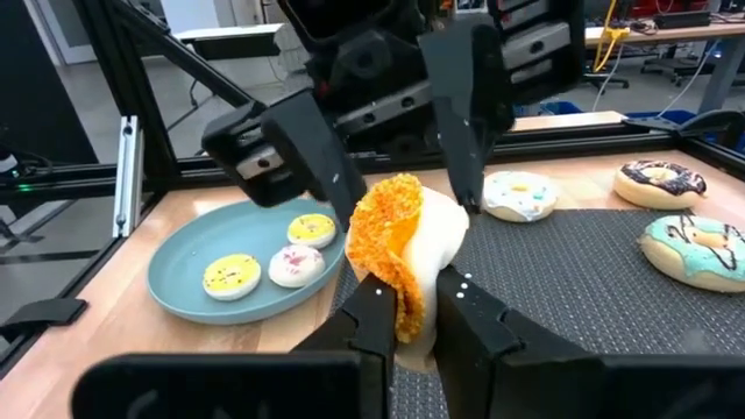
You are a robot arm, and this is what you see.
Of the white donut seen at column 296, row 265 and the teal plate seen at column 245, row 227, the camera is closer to the white donut.
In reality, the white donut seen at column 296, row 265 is 0.048 m wide.
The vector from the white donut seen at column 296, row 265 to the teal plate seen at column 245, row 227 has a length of 0.116 m.
